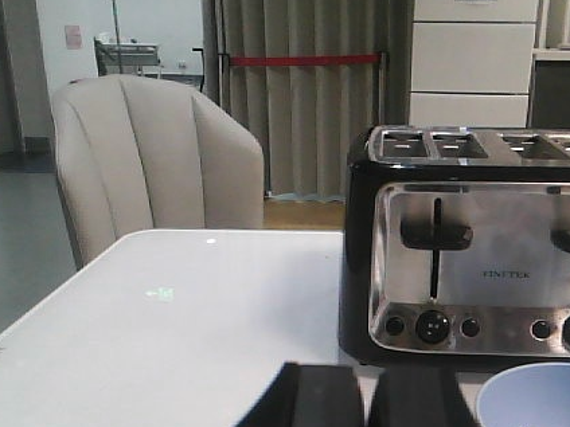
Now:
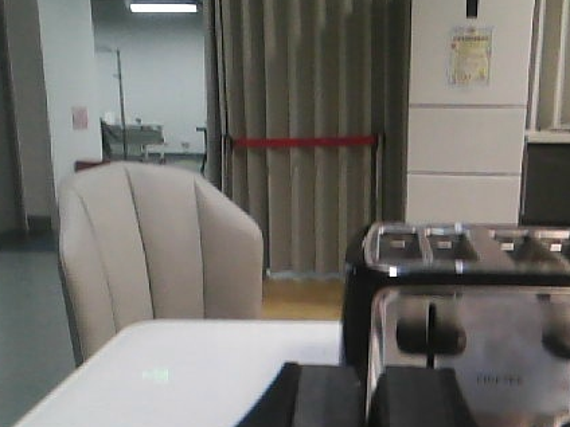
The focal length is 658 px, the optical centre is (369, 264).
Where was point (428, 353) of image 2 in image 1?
[433, 249]
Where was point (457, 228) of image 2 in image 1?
[463, 131]
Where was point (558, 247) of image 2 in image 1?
[569, 148]
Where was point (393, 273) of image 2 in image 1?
[397, 165]
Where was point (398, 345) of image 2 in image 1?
[402, 239]
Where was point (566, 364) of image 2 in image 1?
out of view
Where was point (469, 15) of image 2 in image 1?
out of view
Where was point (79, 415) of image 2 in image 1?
[82, 315]
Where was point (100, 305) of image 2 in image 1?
[100, 220]
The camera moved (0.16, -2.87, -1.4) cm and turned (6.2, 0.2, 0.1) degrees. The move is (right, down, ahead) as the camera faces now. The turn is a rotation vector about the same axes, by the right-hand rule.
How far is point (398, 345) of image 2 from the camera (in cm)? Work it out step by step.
In image 1: (402, 239)
Lens distortion: small
Corrected for the turn = (402, 239) rotated by (-6.2, -0.2, -0.1) degrees = (400, 310)
Disparity in y = 310 − 345 = -35 px
Pixels from centre = 310 − 264 = 46 px
Depth = (focal length × move down − pixels from centre × move ahead) ÷ disparity = (658 × (-2.87) − 46 × (-1.4)) ÷ (-35) = (-1888.46 − (-64.4)) ÷ (-35) = -1824.06 ÷ (-35) = 52.1 cm
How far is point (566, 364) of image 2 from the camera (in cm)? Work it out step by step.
In image 1: out of view, so can't triangulate
Estimated depth ≈ 52.5 cm
